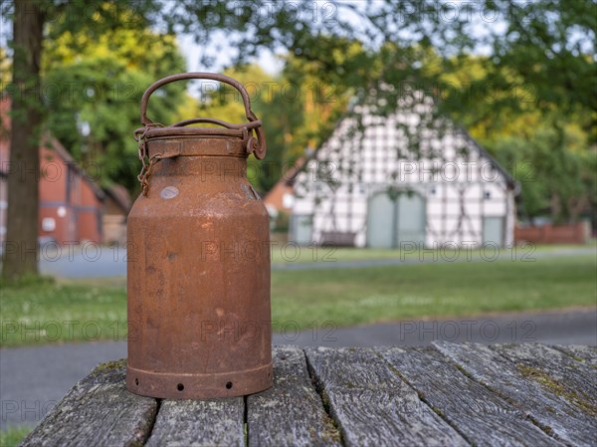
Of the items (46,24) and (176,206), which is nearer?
(176,206)

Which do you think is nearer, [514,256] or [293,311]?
[293,311]

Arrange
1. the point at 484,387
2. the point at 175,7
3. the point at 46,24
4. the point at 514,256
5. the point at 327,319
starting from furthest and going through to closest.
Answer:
the point at 514,256 → the point at 46,24 → the point at 175,7 → the point at 327,319 → the point at 484,387

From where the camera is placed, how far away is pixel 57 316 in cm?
863

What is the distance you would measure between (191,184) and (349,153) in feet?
38.2

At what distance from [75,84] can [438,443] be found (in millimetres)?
10662

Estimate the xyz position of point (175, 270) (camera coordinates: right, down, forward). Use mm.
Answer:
(-330, 126, 2158)

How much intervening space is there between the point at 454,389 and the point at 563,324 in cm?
690

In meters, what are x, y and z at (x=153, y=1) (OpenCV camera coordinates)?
(-2.01, -3.09, 11.17)

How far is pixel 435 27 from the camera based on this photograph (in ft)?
38.1

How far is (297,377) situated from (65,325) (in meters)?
6.09

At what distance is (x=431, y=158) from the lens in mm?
12672

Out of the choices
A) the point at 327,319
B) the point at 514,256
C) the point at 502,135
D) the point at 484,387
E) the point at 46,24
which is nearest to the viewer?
the point at 484,387

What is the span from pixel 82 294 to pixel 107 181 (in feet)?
87.2

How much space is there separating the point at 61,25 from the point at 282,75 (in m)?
4.33

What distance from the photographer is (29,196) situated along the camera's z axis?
12.6m

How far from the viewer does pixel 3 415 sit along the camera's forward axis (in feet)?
15.0

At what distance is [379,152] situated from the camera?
3192cm

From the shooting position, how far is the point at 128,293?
2.25 metres

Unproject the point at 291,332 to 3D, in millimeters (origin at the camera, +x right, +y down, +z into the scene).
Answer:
(-73, 1054, 7809)

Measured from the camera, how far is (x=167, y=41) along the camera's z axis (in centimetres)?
1256

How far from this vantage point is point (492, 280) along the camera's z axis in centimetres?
1484

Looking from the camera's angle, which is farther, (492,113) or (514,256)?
(514,256)
